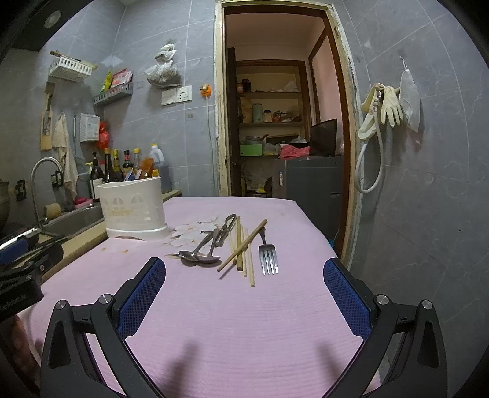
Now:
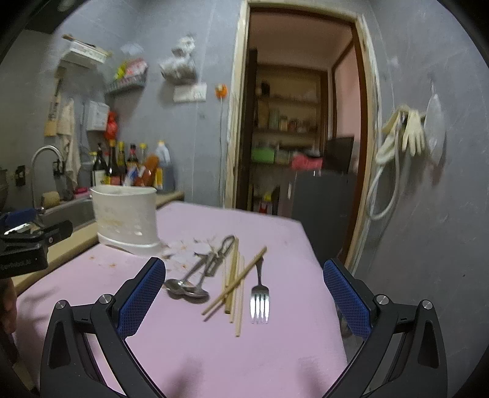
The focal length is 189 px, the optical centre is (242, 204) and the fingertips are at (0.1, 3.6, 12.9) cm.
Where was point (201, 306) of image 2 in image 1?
[215, 268]
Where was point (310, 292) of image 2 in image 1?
[312, 247]
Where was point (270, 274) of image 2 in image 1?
[273, 237]
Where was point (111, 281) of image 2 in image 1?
[124, 264]
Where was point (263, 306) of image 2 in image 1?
[271, 260]
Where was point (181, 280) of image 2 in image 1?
[192, 251]
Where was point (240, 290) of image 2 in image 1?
[249, 251]
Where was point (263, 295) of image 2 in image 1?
[270, 250]
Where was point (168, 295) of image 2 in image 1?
[183, 263]
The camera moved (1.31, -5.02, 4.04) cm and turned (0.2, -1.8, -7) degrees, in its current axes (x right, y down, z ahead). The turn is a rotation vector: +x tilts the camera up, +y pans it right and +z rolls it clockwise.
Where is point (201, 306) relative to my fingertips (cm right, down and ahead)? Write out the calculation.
Match in image 1: (215, 268)
Lens distortion: too large to triangulate
Estimated depth ≈ 23.0 cm
Right of the camera ≈ -5.7 cm
Down from the camera ≈ 14.1 cm
Offset = (right, down, depth) - fingertips = (-5.7, 14.1, 23.0) - (0.1, 3.6, 12.9) = (-5.8, 10.5, 10.1) cm
Would the fingertips close on that exact spot? no
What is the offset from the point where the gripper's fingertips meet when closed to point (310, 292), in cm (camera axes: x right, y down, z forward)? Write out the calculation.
Match in image 1: (312, 247)
Lens distortion: too large to triangulate
Estimated depth ≈ 26.4 cm
Right of the camera ≈ 11.0 cm
Down from the camera ≈ 14.2 cm
Offset = (right, down, depth) - fingertips = (11.0, 14.2, 26.4) - (0.1, 3.6, 12.9) = (10.9, 10.6, 13.5) cm
Would the fingertips close on that exact spot? no
